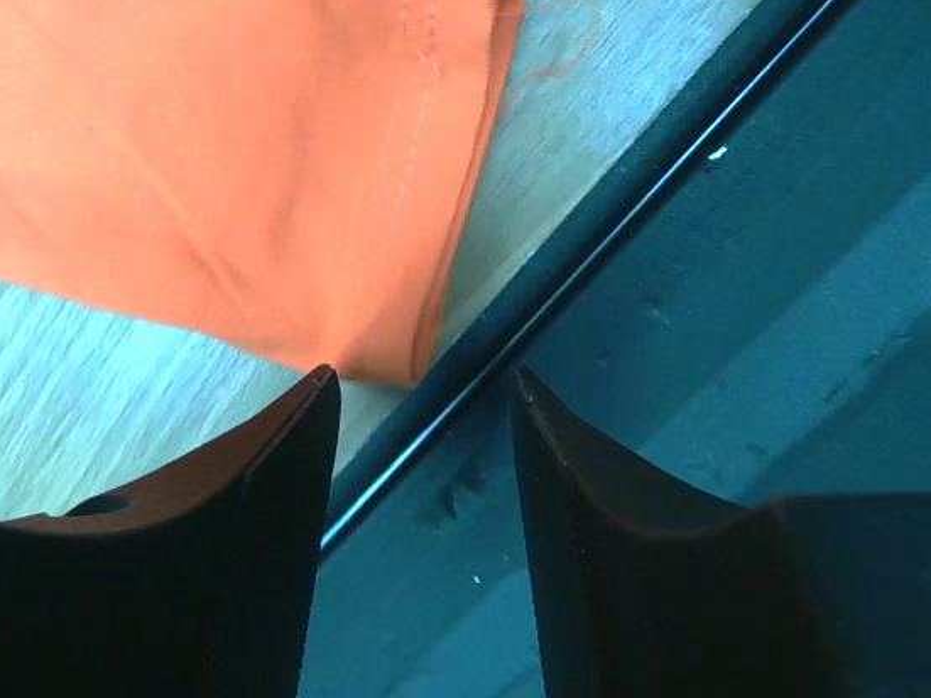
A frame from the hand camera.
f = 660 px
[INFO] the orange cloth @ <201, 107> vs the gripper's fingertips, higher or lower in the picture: Higher.
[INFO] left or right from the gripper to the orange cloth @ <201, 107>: Left.
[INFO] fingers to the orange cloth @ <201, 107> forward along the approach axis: 4.6 centimeters.
